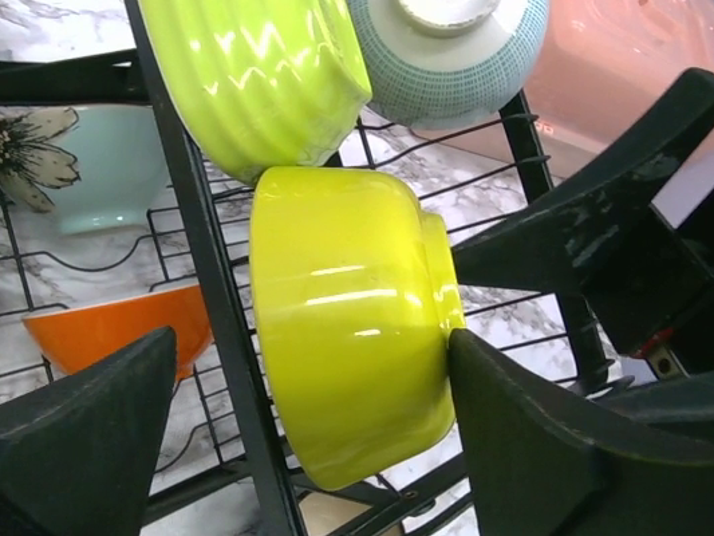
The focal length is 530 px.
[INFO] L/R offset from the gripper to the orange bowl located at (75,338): Left by 12.6 cm
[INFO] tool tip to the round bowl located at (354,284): 2.2 cm
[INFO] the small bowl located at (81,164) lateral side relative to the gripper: Left
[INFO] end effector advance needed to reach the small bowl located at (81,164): 14.5 cm
